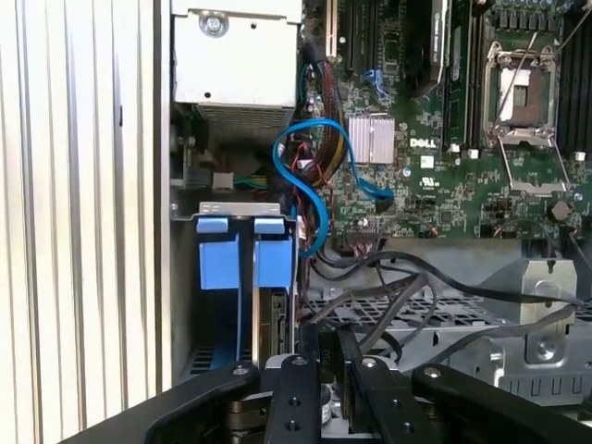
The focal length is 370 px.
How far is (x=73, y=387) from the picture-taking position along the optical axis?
33.6 cm

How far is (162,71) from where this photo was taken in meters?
0.177

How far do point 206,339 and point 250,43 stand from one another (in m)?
0.230

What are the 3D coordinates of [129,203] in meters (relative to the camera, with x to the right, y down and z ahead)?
(-0.152, -0.021, 0.336)

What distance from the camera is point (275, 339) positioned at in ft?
0.692

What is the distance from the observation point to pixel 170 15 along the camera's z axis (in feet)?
0.581

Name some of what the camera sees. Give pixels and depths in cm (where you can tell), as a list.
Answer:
- disk [278,319]: 21.1 cm
- looping blue cable [315,123]

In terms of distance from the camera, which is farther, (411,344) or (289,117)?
(411,344)

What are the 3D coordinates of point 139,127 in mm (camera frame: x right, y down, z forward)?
(-143, -91, 334)

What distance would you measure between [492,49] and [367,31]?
0.126 metres

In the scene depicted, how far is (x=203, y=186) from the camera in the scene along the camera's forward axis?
219 millimetres

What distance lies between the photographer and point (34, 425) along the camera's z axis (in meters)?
0.333

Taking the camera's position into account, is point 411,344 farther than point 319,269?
No

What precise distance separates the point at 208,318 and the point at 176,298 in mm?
129

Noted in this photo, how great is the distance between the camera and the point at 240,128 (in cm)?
24.4

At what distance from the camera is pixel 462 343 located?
0.261 meters

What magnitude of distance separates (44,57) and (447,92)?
36.6cm

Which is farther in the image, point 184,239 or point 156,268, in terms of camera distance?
point 184,239
